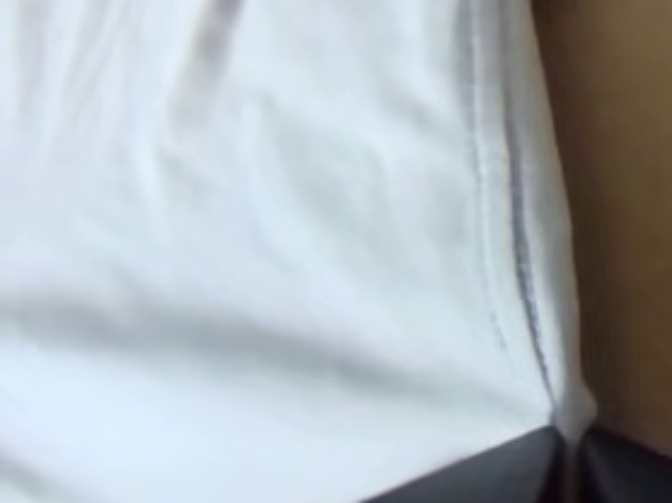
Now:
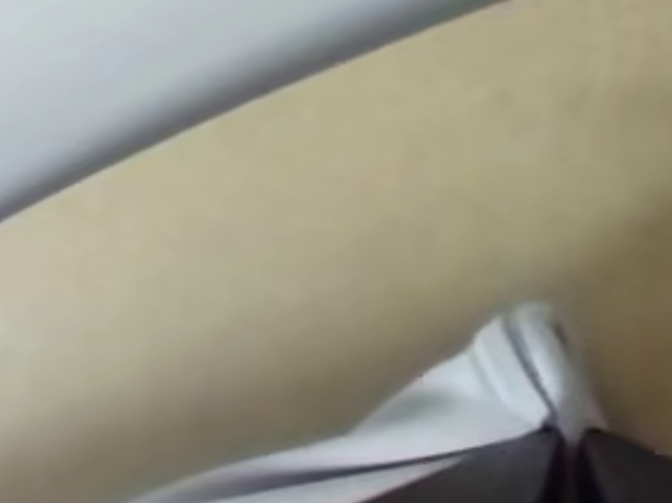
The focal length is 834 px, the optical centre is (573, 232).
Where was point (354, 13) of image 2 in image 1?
out of view
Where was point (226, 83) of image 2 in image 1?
out of view
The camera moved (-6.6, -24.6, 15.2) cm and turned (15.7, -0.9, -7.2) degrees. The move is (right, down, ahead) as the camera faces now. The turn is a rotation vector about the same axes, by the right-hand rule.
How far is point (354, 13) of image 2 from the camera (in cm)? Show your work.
In image 1: out of view, so can't triangulate
Depth by eye ~ 23.4 cm
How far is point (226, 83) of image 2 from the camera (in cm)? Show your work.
In image 1: out of view, so can't triangulate
Depth by eye ~ 24.8 cm
